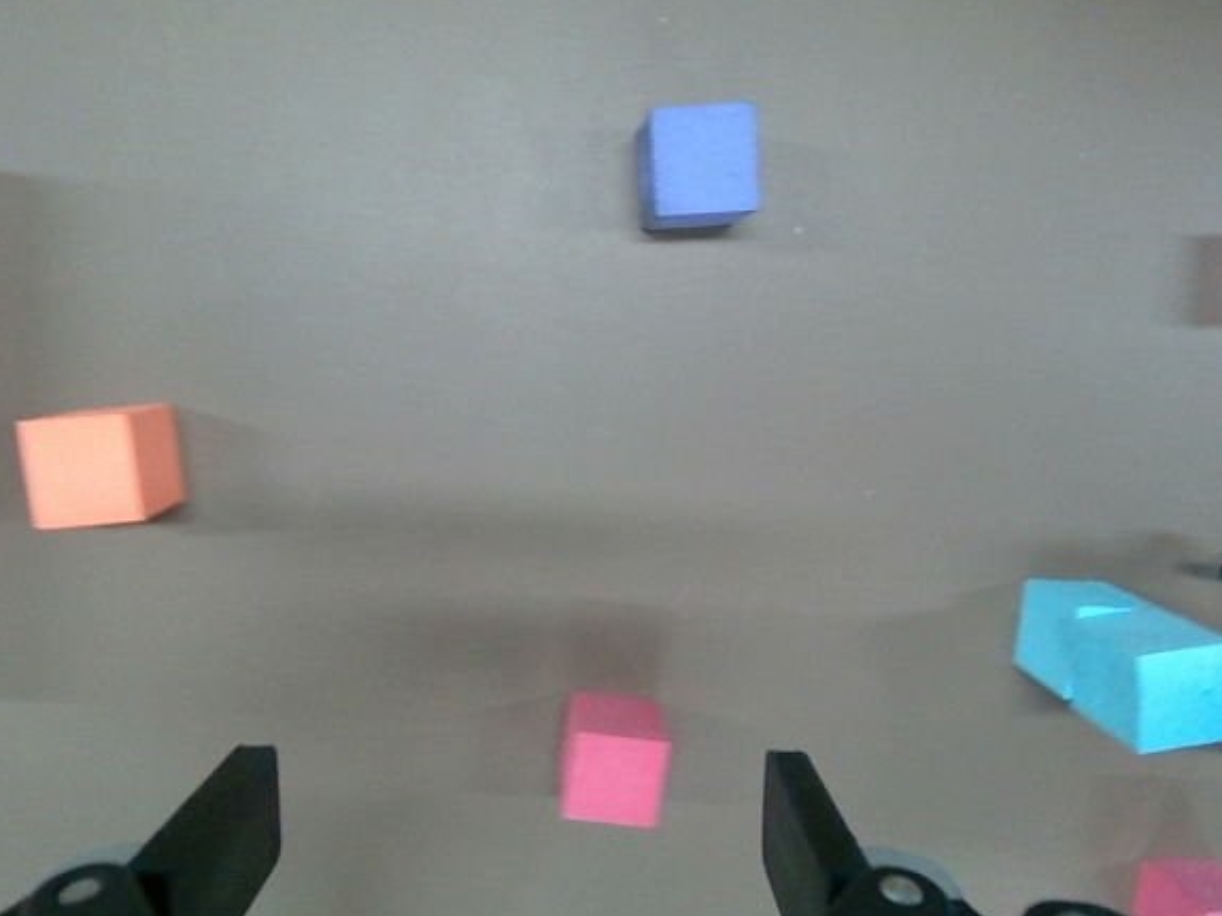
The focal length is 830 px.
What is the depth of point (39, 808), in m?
0.552
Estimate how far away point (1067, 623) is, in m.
0.528
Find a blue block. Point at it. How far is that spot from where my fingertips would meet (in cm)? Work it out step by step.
Where the fingertips would meet: at (524, 769), depth ~ 16.4 cm
Blue block: at (693, 149), depth ~ 45.6 cm
Ahead = object depth - fingertip depth = 45.6 - 16.4 = 29.2 cm
Right of the fingertips ~ 7.6 cm
Down from the fingertips ~ -23.3 cm
Straight-line distance = sqrt(ahead**2 + right**2 + down**2) = sqrt(29.2**2 + 7.6**2 + (-23.3)**2) = 38.1 cm
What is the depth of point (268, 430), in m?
0.523
